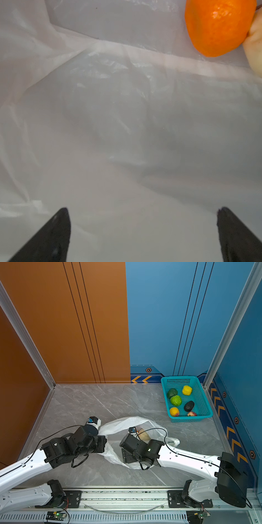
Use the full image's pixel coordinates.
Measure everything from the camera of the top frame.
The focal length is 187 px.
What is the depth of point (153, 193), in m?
0.197
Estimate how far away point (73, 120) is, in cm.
21.8
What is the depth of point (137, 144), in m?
0.202
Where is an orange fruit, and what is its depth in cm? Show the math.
Pixel: (220, 10)
Edges: (186, 1), (251, 21)
Apparent size = sqrt((251 - 186)**2 + (21 - 1)**2) = 68 px
Physical size ~ 5.6 cm
Distance from the camera = focal length * physical size / apparent size = 187 * 5.6 / 68 = 15.4 cm
